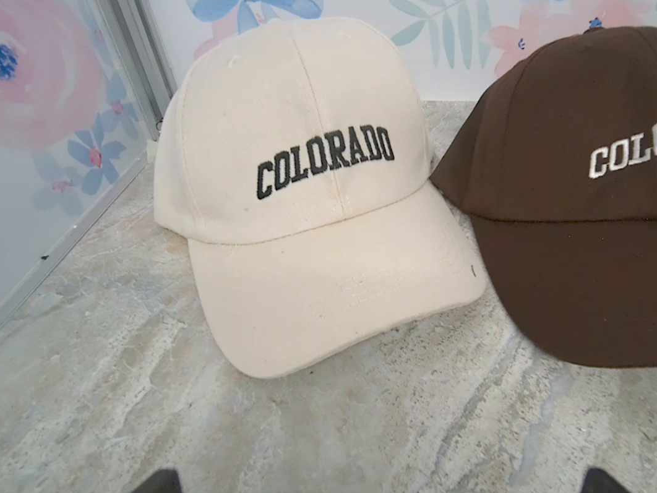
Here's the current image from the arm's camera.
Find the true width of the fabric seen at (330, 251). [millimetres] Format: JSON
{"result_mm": 172}
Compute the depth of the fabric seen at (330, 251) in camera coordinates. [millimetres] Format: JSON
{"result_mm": 225}
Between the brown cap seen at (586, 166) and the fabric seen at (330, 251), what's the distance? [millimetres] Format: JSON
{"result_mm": 149}
